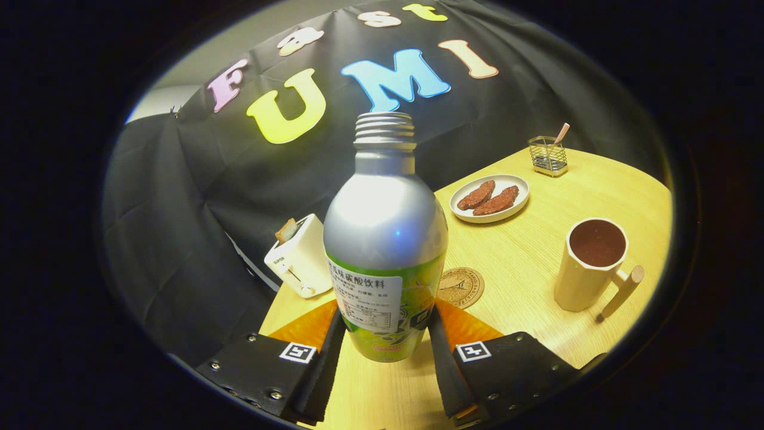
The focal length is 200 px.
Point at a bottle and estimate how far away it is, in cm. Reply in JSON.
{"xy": [385, 229], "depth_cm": 7.6}
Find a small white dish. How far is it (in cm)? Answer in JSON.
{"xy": [505, 181], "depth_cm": 45.9}
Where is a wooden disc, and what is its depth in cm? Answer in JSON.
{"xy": [462, 285], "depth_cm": 27.3}
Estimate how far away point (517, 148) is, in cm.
63.2
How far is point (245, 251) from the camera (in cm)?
66.9
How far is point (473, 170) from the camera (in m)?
0.655
